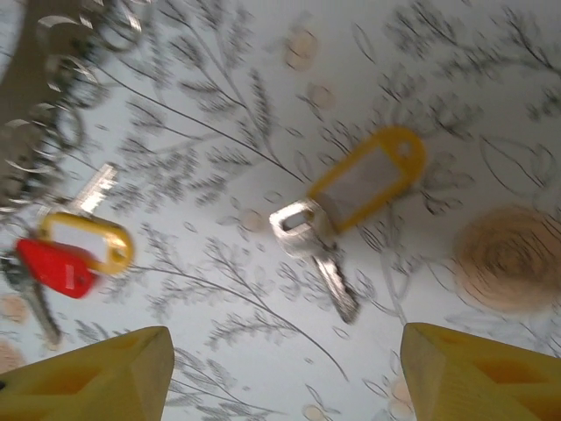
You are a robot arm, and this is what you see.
Operator: To put the red-tagged key located at (59, 267) where the silver key located at (302, 230) is, should it go right or left in the photo?
Robot: Right.
Operator: If the gripper were moved 1 inch forward, would its fingertips stop short of the silver key located at (302, 230)? Write 1 for yes and 0 for no.
Robot: 1
